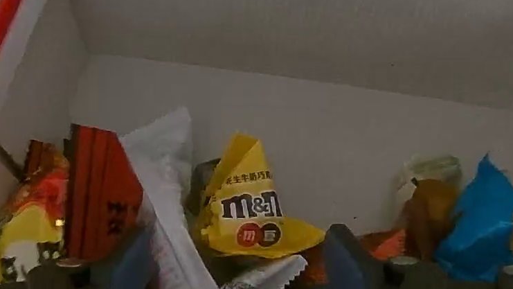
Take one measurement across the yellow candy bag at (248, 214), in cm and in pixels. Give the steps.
Real size ~ 4.7 cm
Edges: (216, 167), (279, 258)
Size in pixels = sqrt((279 - 216)**2 + (258 - 167)**2) = 111 px
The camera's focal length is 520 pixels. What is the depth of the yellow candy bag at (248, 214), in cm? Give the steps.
Depth = focal length * real size / size in pixels = 520 * 4.7 / 111 = 22.0 cm
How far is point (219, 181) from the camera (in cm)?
21.7
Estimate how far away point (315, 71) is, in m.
0.292
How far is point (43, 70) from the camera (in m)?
0.234
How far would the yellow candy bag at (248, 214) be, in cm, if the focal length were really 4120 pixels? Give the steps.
Depth = focal length * real size / size in pixels = 4120 * 4.7 / 111 = 174.5 cm
